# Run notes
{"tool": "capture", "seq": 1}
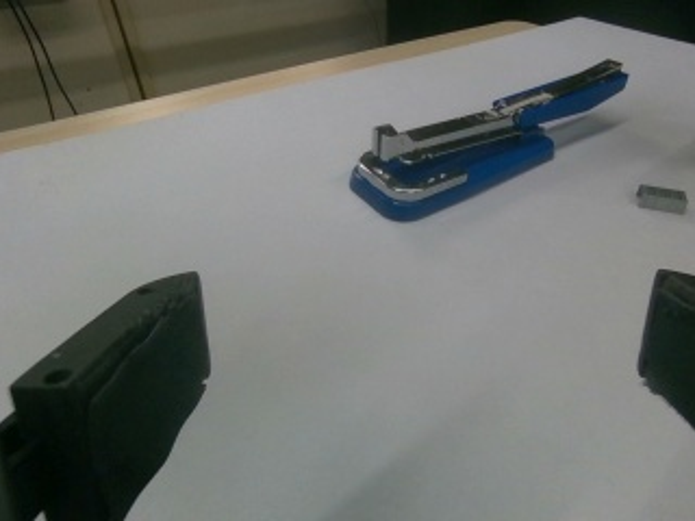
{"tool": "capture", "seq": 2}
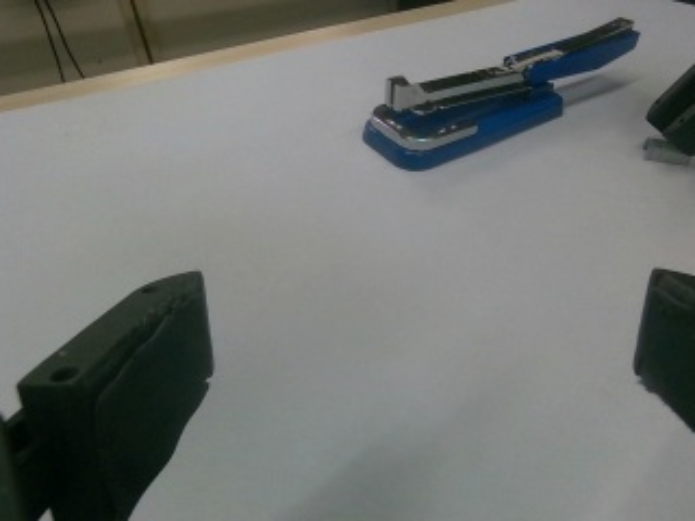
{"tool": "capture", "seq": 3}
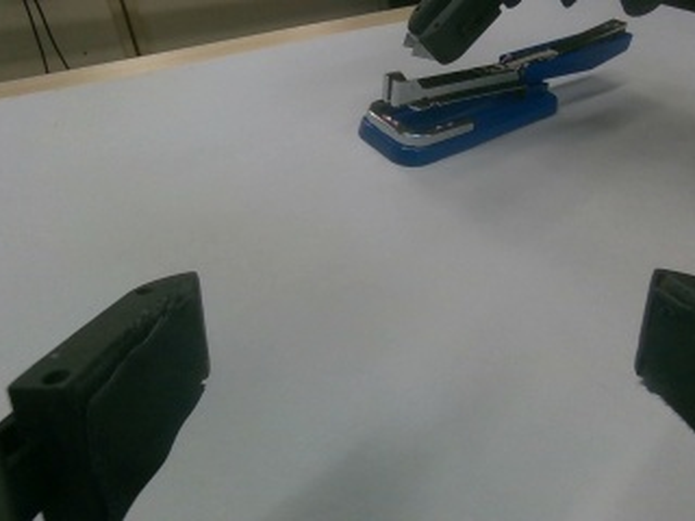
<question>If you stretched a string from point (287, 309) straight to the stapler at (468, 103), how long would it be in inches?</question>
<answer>6.8 inches</answer>
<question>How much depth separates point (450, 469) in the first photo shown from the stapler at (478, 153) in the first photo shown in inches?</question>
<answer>5.0 inches</answer>
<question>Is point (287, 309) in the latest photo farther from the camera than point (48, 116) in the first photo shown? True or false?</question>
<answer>false</answer>
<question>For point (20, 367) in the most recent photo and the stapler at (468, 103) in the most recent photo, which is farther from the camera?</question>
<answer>the stapler at (468, 103) in the most recent photo</answer>
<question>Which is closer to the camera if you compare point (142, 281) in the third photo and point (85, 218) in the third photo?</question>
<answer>point (142, 281) in the third photo</answer>
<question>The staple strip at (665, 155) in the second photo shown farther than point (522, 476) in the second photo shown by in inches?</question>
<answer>4.7 inches</answer>
